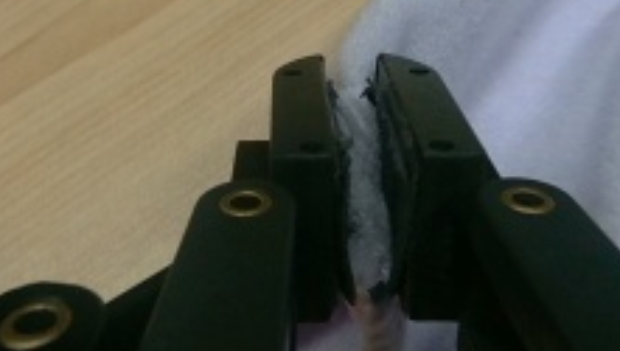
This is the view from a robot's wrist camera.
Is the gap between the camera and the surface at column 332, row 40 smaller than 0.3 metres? Yes.
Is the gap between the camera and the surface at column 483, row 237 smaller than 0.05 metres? No.
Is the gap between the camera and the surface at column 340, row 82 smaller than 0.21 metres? Yes.
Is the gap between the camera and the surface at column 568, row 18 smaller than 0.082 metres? No.
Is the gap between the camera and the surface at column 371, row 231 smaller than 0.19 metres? Yes.
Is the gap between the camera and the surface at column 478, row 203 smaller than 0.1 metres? Yes.
